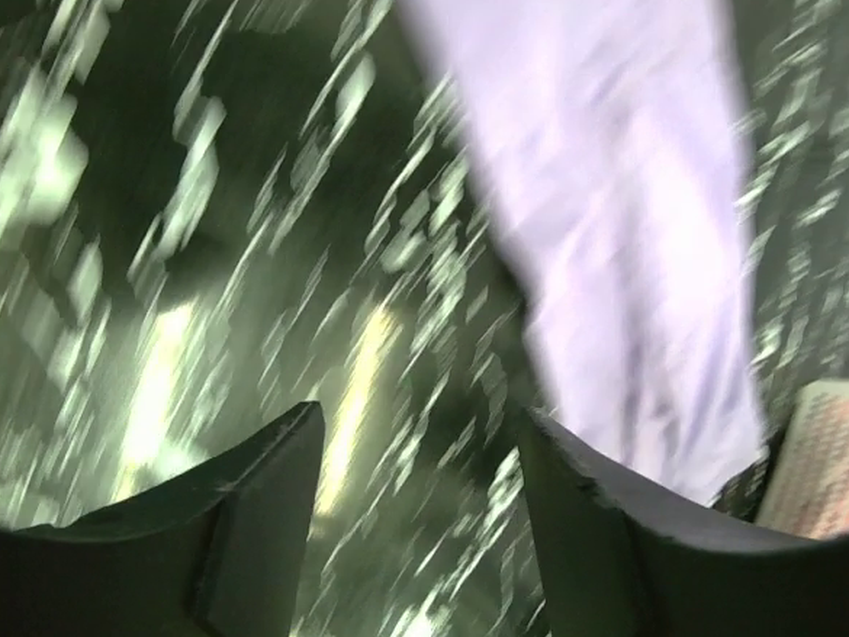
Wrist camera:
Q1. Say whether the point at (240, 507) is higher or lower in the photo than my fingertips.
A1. Lower

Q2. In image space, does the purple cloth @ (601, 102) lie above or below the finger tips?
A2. Above

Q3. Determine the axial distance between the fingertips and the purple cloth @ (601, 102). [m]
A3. 0.254 meters

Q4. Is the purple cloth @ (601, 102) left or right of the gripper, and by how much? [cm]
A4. Right: 10.6 centimeters

